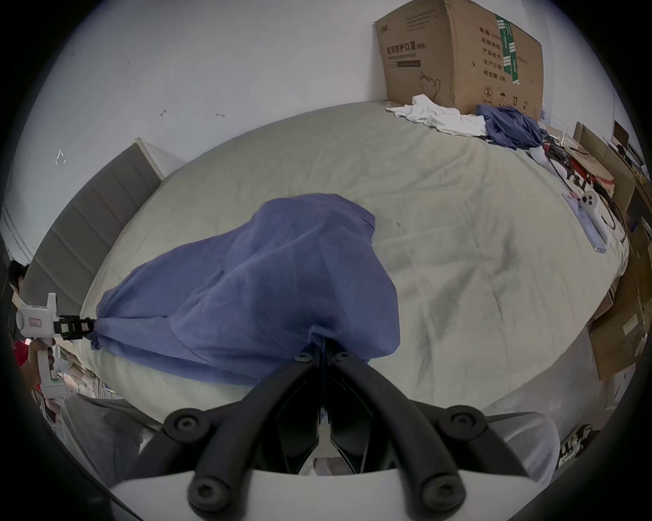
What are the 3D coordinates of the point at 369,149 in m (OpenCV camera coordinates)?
(0.085, -0.219, 0.334)

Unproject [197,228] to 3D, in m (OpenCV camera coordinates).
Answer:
(-0.228, -0.057, 0.290)

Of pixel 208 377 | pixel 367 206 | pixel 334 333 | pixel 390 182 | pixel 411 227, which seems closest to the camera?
pixel 334 333

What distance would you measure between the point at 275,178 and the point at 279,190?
50mm

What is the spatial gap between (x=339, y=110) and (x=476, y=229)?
77.3 centimetres

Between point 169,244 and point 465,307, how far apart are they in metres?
0.45

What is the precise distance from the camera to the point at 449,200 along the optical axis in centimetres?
21.1

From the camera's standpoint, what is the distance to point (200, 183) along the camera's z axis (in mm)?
437

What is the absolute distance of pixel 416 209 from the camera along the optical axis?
0.695ft

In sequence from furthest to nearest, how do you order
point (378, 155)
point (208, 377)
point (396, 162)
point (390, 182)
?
point (378, 155)
point (396, 162)
point (390, 182)
point (208, 377)

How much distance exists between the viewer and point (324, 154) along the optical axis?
0.35 metres

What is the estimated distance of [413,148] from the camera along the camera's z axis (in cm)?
31.7

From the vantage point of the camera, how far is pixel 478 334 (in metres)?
0.12

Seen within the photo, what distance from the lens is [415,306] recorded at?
0.15 metres

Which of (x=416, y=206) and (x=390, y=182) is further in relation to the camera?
(x=390, y=182)

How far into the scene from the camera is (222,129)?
84.7 centimetres

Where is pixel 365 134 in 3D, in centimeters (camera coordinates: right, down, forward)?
(9.7, -30.8, 39.8)

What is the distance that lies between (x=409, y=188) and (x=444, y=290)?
0.15 m

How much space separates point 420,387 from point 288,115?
46.82 inches

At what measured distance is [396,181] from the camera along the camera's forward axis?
254 mm

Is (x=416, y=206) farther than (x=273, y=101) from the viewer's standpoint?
No

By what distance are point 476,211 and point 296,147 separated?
407 mm

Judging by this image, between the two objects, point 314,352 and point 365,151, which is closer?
point 314,352
